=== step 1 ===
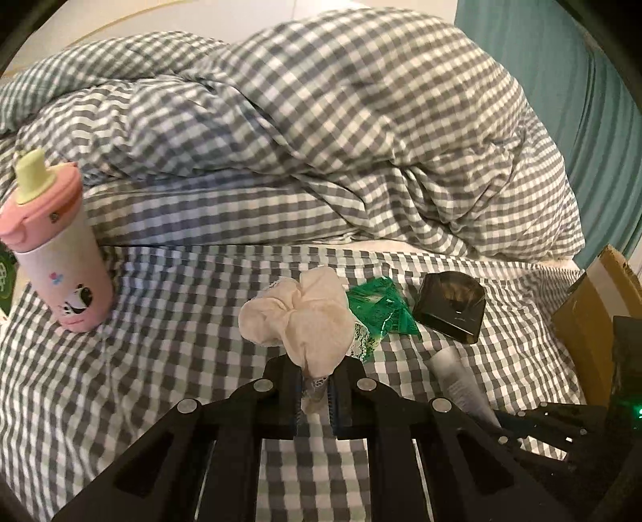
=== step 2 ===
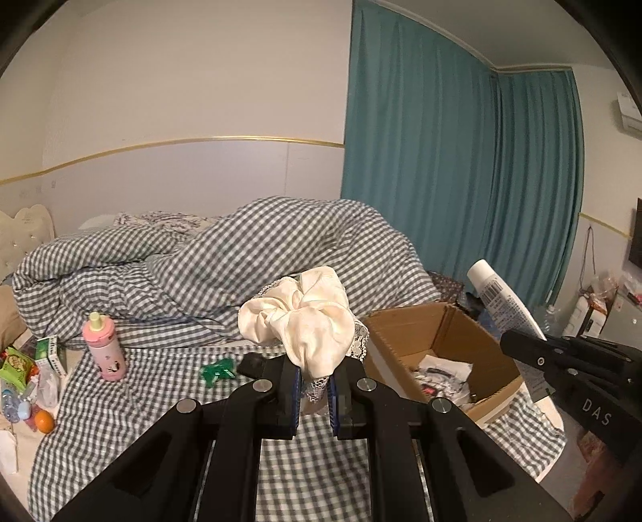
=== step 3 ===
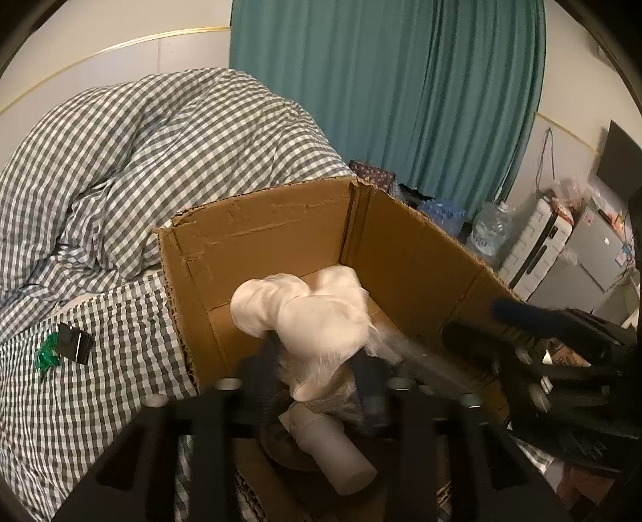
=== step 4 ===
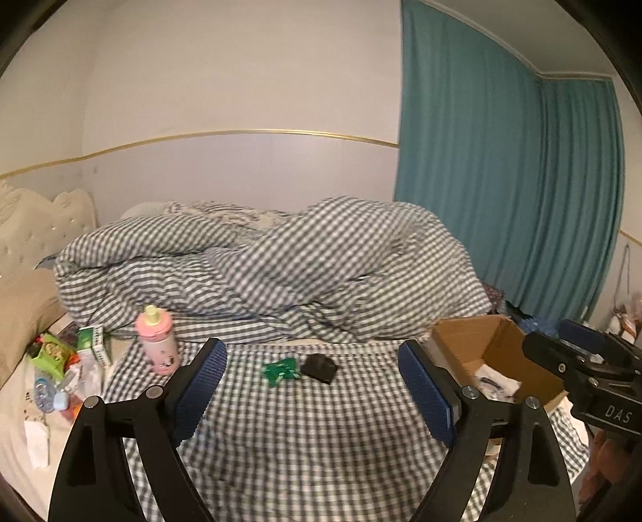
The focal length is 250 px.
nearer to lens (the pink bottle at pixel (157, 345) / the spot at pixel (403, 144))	the pink bottle at pixel (157, 345)
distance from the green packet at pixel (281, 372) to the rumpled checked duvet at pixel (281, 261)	0.233 meters
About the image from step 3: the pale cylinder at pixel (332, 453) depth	0.144 meters
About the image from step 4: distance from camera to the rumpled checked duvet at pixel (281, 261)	0.522 meters
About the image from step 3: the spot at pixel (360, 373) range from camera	0.086 meters
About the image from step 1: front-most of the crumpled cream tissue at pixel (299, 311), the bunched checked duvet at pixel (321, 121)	the crumpled cream tissue
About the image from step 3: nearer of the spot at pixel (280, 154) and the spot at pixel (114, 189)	the spot at pixel (114, 189)
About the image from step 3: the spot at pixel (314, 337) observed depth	0.104 meters
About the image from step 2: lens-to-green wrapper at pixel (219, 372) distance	0.464 meters
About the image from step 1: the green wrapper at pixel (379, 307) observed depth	0.190 meters
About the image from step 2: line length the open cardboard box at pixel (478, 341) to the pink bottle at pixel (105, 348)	0.777 meters
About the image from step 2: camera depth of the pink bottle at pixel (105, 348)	0.367 meters
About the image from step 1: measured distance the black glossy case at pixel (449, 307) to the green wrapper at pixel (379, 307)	0.068 meters
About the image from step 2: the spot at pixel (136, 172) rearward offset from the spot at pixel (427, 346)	0.475 meters
